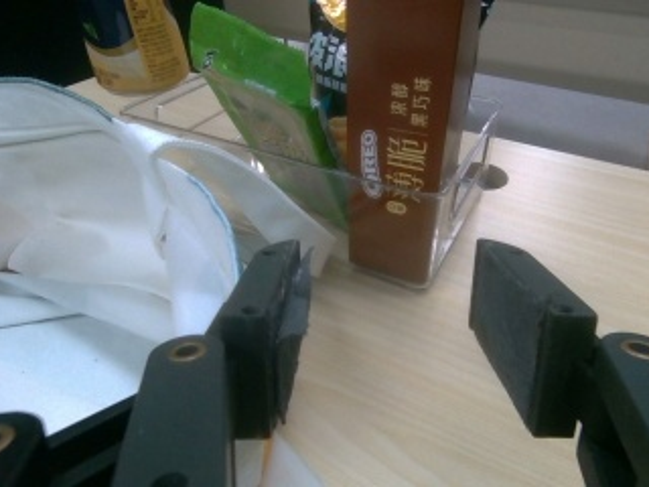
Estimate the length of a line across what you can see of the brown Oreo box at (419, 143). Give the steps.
Physical size ≈ 6.0 cm
Edge pixels: (349, 143), (459, 143)
Apparent size = 459 - 349 = 110 px
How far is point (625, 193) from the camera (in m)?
0.379
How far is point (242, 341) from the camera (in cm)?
7.2
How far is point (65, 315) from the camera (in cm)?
27.1
